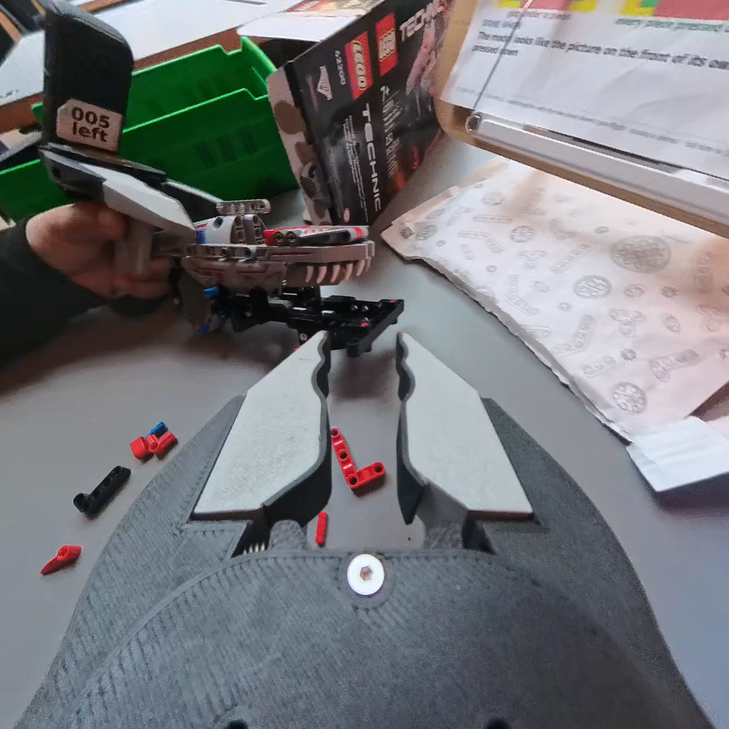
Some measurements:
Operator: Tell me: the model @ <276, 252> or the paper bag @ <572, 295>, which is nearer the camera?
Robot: The model.
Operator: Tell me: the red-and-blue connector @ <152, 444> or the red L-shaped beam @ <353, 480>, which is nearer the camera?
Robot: The red L-shaped beam.
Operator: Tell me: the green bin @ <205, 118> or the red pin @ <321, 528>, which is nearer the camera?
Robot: The red pin.
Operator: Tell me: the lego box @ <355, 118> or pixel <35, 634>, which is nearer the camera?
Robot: Pixel <35, 634>.
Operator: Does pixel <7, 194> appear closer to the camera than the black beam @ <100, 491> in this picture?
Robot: No.
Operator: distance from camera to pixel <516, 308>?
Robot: 21.3 cm.
